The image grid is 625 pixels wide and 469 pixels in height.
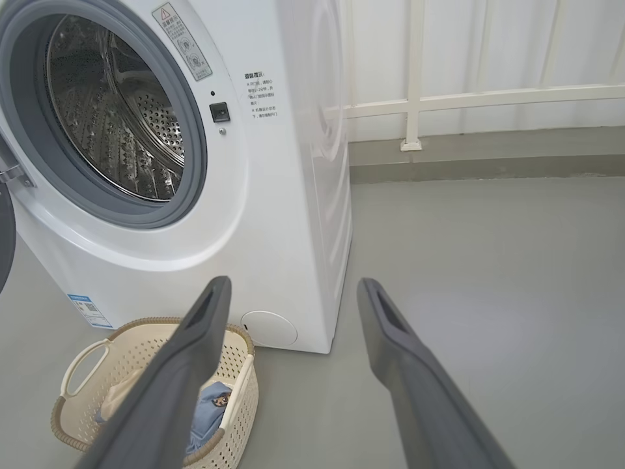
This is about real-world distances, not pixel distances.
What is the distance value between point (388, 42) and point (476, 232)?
0.611m

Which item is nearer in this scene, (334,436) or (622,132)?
(334,436)

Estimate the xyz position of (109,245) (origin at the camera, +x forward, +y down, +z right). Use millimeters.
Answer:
(540, 19, -361)

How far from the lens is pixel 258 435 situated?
1.602 feet

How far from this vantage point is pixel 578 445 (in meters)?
0.431

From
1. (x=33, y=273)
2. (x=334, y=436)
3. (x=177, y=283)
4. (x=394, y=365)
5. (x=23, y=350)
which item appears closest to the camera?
(x=394, y=365)

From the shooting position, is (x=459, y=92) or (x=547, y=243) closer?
(x=547, y=243)

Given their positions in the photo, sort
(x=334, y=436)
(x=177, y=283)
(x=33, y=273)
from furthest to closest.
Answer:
(x=33, y=273) > (x=177, y=283) > (x=334, y=436)

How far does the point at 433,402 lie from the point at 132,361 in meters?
0.619

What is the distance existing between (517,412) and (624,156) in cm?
85.7

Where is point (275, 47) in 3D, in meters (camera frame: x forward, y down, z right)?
(0.302, -0.178, -0.036)

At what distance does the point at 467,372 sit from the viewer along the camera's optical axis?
0.536 m

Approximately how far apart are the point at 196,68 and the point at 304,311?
367 millimetres

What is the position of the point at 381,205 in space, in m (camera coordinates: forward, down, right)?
(1.007, -0.088, 0.206)

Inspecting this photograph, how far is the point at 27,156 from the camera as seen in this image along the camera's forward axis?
1.493ft

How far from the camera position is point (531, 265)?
71.5 centimetres

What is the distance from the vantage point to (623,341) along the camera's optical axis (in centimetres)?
54.3

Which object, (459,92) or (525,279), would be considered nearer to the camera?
(525,279)

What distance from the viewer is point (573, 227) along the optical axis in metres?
0.797

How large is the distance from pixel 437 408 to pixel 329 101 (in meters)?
0.505

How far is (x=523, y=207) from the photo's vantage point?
0.896m

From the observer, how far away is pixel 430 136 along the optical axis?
1202 millimetres

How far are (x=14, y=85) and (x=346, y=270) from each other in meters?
0.675
